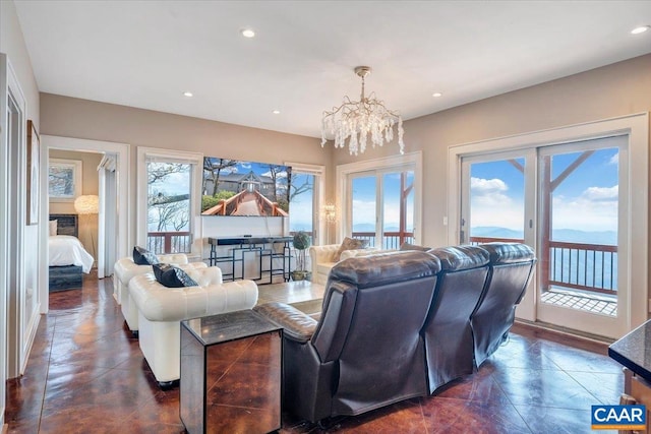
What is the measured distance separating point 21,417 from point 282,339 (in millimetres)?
1705

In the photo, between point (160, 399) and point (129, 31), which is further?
point (129, 31)

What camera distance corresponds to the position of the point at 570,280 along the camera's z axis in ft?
12.6

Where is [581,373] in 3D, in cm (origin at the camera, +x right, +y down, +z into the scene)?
(200, 122, 271)

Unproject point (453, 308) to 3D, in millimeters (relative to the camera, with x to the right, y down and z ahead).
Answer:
(832, 597, 2266)

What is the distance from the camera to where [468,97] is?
4371 mm

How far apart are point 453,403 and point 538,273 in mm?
2445

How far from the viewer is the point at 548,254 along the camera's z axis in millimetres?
3988

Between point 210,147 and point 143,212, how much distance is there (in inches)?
55.5

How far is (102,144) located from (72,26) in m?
2.13

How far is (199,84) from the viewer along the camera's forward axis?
159 inches

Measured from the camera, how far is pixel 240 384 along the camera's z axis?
194 cm

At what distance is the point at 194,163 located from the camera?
5.38 meters

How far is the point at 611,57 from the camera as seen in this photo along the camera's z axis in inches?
128

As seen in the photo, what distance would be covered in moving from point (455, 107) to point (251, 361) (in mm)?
4248

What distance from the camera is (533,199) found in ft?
13.3

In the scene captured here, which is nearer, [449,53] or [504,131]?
[449,53]

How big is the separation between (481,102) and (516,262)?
268 centimetres

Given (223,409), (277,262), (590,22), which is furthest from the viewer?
(277,262)

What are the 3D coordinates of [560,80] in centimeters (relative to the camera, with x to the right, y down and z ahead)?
(253, -146, 373)

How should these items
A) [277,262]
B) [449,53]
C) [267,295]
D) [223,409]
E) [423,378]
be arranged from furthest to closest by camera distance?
[277,262]
[267,295]
[449,53]
[423,378]
[223,409]

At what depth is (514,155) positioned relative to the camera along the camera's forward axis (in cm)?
424

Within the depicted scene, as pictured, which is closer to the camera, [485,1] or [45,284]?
[485,1]
